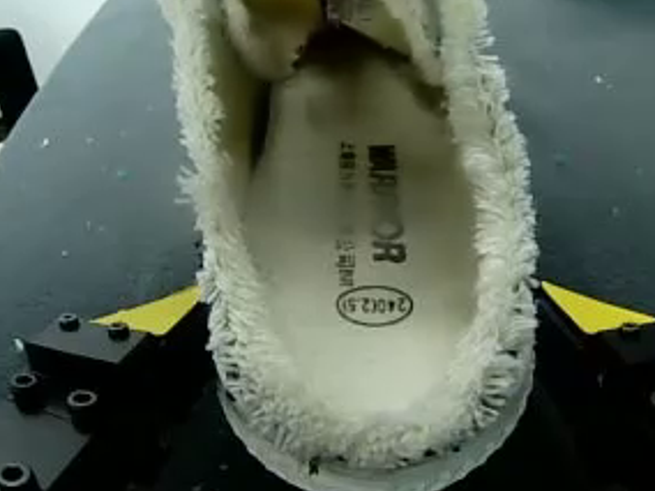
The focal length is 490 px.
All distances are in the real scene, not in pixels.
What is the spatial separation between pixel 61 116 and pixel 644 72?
0.323 metres

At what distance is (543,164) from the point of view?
0.173 m

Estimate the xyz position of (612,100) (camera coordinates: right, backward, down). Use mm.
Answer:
(136, -196, -63)

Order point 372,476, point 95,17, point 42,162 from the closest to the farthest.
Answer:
point 372,476, point 42,162, point 95,17

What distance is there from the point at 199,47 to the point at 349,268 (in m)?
0.067

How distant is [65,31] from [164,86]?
1.546 metres

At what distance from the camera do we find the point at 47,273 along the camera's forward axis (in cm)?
15.9

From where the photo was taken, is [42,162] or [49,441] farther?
[42,162]

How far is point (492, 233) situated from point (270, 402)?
54 millimetres

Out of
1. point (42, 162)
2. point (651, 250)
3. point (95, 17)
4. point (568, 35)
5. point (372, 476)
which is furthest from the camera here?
point (95, 17)

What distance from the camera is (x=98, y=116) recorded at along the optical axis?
232mm

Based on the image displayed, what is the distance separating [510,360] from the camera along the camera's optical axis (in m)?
0.086

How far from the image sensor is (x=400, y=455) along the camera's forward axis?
8.5cm

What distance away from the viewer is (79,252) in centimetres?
16.6

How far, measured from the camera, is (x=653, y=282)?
0.424ft

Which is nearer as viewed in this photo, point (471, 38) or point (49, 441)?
point (49, 441)

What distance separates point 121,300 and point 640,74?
26.1cm

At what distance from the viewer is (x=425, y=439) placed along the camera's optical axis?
0.085 m

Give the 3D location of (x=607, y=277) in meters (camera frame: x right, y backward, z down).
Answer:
(0.086, -0.135, 0.014)

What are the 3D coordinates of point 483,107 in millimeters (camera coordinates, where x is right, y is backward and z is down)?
(34, -100, -30)

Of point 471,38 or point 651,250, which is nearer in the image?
point 471,38

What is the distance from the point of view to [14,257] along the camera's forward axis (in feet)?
0.546

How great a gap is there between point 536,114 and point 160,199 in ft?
0.532
